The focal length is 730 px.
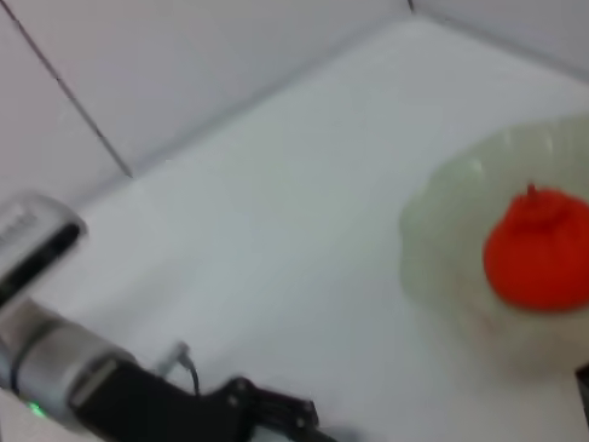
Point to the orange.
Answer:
(547, 253)

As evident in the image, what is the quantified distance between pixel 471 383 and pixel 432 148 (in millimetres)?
268

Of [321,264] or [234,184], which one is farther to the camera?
[234,184]

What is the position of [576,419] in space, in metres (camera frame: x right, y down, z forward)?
(0.166, 0.117, 0.424)

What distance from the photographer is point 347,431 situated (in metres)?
0.48

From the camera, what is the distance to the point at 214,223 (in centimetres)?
72.7

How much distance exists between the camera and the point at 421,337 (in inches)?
20.32

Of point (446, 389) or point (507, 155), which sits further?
point (507, 155)

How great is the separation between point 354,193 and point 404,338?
189mm

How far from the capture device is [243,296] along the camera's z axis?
0.63m

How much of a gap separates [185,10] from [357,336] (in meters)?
0.44

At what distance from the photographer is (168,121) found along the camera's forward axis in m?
0.86

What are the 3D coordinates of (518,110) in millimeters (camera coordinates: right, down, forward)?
(205, -101, 665)

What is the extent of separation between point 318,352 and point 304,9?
462 millimetres

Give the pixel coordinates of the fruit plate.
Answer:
[450,228]

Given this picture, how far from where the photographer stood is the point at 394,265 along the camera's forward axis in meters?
0.58

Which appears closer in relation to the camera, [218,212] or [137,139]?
[218,212]

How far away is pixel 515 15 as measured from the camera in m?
0.70

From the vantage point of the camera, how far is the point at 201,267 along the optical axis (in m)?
0.68
